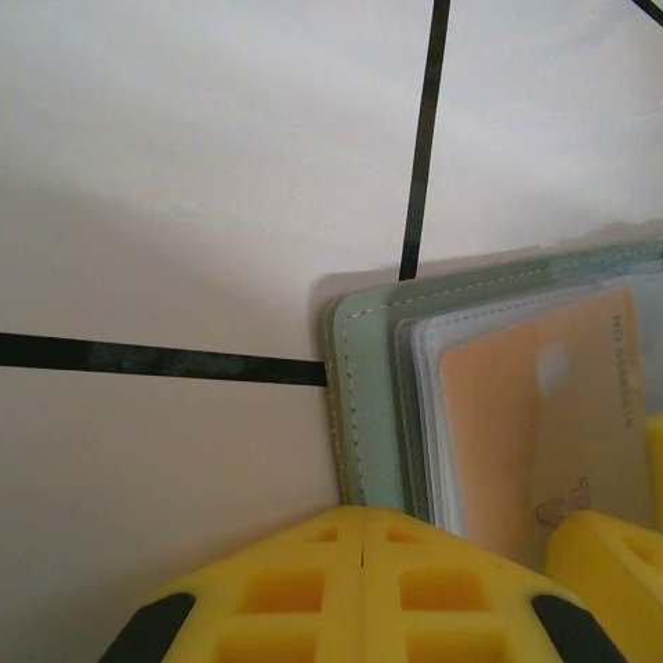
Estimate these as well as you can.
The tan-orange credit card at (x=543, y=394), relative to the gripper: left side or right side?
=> right
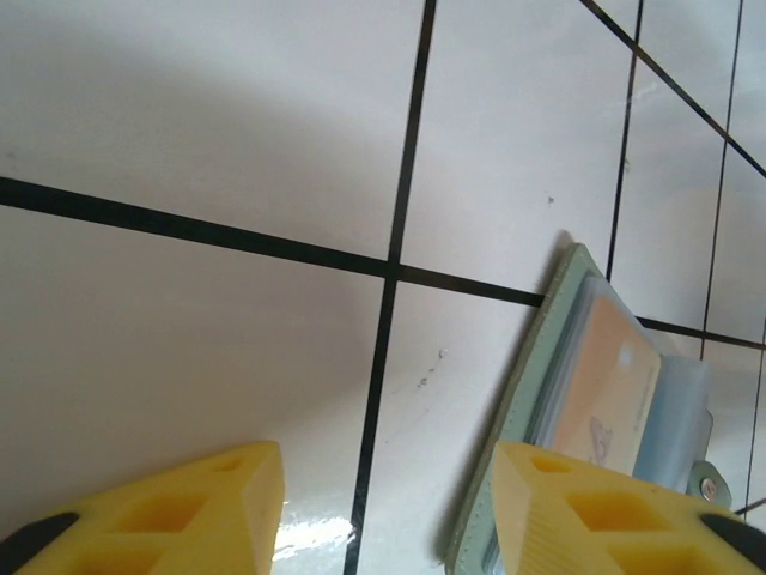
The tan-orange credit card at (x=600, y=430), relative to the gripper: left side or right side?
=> right
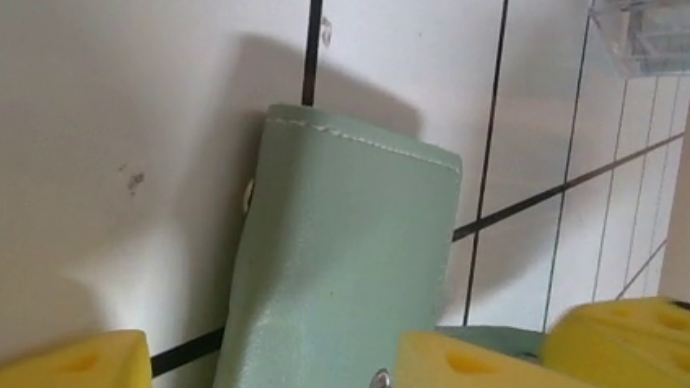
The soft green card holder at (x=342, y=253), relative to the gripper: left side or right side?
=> right
